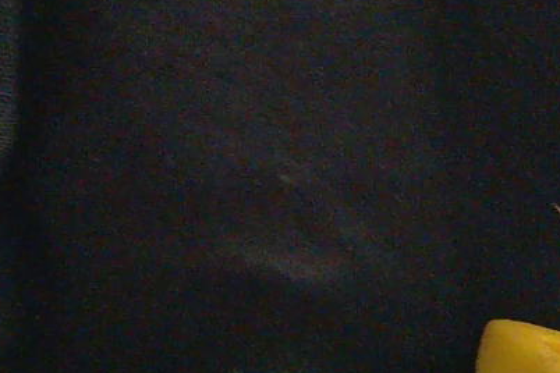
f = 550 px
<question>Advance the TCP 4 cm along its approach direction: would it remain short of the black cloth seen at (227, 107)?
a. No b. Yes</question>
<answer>a. No</answer>
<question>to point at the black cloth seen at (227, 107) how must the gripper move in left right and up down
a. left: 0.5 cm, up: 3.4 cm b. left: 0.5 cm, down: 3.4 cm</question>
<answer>a. left: 0.5 cm, up: 3.4 cm</answer>
